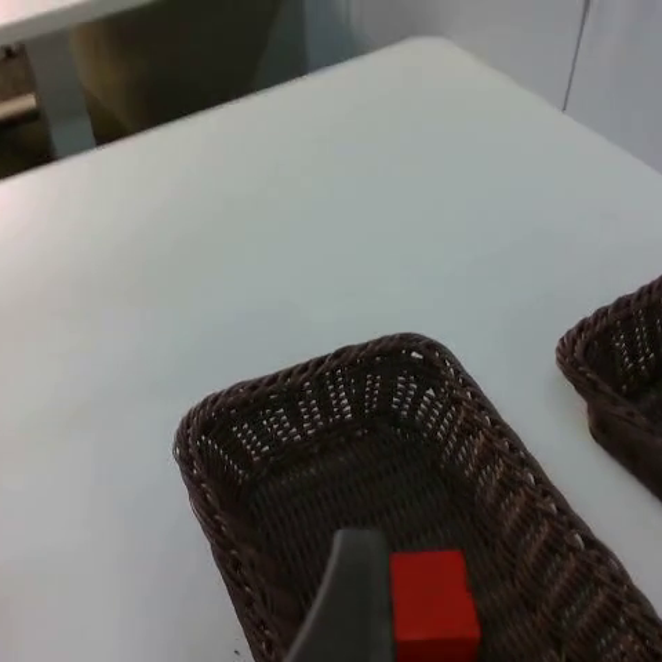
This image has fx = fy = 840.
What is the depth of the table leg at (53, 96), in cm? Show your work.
Real span: about 6.2 cm
Opposite edges: (38, 100), (81, 89)
Span in pixels = sqrt((81 - 38)^2 + (100 - 89)^2) = 44 px
Depth = focal length * real span / span in pixels = 840 * 6.2 / 44 = 118.4 cm
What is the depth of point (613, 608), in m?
0.439
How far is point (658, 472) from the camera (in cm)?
52.4
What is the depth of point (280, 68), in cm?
132.4
